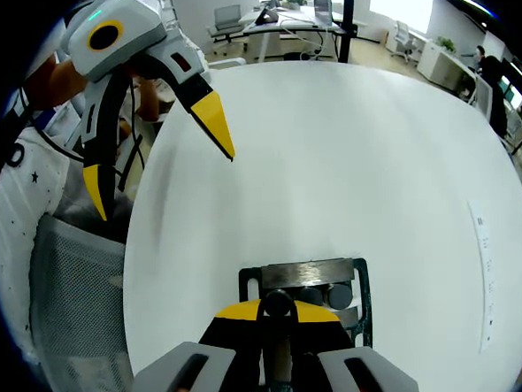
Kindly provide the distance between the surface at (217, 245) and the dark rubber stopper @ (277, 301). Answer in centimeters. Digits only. 11.8
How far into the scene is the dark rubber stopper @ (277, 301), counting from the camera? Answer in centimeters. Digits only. 11.0
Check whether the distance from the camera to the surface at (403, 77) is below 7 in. No
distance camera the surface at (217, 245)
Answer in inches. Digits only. 8.2
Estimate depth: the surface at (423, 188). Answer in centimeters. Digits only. 20.5
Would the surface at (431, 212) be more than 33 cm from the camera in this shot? No
